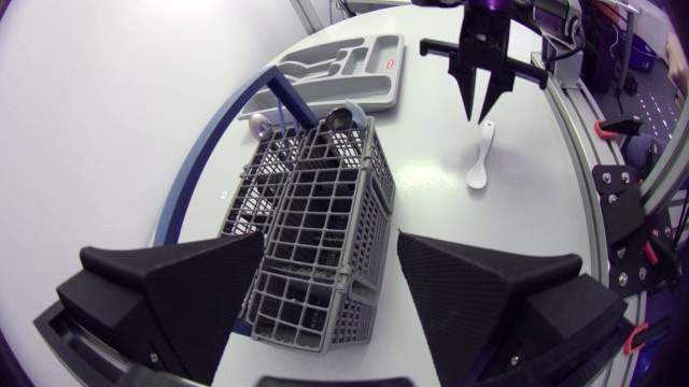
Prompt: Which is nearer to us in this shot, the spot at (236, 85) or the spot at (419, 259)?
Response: spot at (419, 259)

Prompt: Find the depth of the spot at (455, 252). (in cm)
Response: 6.4

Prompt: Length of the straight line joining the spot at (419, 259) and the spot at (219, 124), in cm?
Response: 14.2

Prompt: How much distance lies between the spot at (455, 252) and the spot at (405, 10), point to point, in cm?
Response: 91.1

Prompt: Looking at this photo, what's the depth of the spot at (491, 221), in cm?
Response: 23.8

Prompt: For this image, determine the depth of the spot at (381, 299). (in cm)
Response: 24.3

